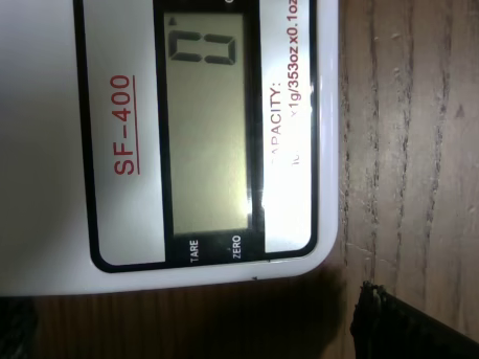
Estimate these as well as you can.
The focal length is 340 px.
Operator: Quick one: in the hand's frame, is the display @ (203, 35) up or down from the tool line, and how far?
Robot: 7.0 centimetres up
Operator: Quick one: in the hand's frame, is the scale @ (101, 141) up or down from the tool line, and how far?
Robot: 4.6 centimetres up
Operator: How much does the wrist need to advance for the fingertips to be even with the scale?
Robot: About 0.8 centimetres
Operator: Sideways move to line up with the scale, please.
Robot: 2.2 centimetres to the left
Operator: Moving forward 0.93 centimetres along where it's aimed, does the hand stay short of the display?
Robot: Yes
